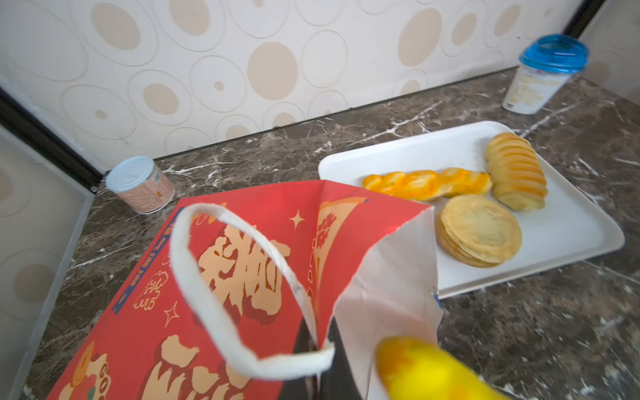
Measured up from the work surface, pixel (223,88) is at 8.7 centimetres.
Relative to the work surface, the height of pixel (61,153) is 5.8 centimetres.
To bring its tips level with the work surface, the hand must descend 20.7 centimetres.
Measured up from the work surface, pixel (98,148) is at 3.3 centimetres.
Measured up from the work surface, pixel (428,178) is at 3.3 centimetres.
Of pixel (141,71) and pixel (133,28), pixel (141,71) is lower.
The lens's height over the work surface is 31.2 centimetres.
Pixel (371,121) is 0.0 centimetres above the work surface.
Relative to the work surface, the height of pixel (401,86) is 0.0 centimetres.
